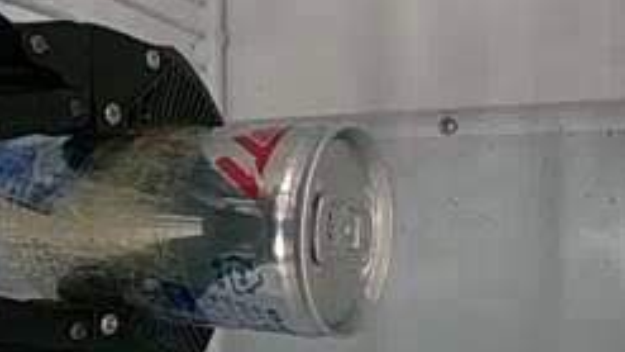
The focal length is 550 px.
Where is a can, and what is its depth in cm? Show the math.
Position in the image: (140, 219)
Endpoints: (164, 130), (164, 320)
Size in pixels = 320 - 130 = 190 px
True size: about 4.6 cm
Depth = focal length * true size / size in pixels = 550 * 4.6 / 190 = 13.3 cm
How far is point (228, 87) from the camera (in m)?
0.30
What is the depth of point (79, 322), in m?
0.12
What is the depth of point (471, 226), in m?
0.28
